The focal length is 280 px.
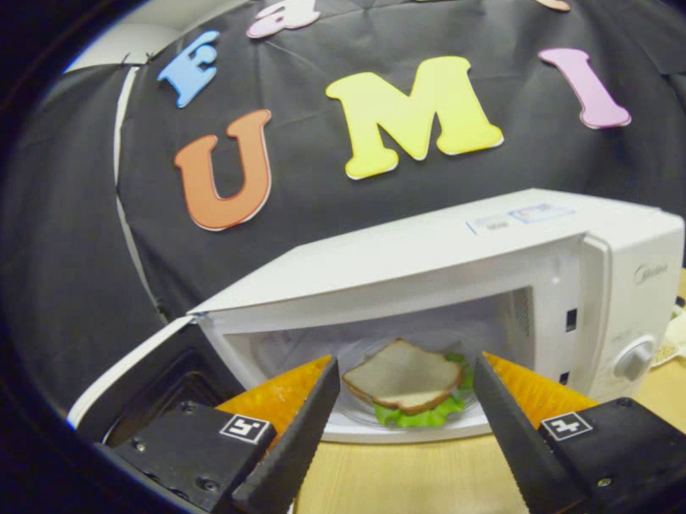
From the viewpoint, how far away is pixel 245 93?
54.1 cm

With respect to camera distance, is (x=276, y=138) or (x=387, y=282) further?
(x=276, y=138)

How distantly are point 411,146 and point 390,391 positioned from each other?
20.48 inches

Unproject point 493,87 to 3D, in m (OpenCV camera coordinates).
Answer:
(0.318, -0.448, 0.442)

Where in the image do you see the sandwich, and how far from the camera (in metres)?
[406,384], 0.287 metres

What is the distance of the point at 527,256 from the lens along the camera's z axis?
13.3 cm

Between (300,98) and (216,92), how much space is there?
0.262m

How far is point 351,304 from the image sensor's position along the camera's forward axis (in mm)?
179

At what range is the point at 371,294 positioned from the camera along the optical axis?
17.2cm

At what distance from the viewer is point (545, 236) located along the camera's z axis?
5.41 inches

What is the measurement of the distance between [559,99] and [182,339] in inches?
32.21

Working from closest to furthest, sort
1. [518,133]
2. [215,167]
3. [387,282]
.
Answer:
[387,282], [518,133], [215,167]

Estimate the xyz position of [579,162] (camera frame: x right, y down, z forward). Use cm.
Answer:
(51.3, -24.7, 40.5)

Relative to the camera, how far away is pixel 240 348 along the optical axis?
0.791 feet

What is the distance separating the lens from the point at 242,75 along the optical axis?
529 mm

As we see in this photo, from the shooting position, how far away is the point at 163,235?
0.687 metres

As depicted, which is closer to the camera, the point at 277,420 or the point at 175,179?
the point at 277,420

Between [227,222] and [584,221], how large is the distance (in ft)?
2.182
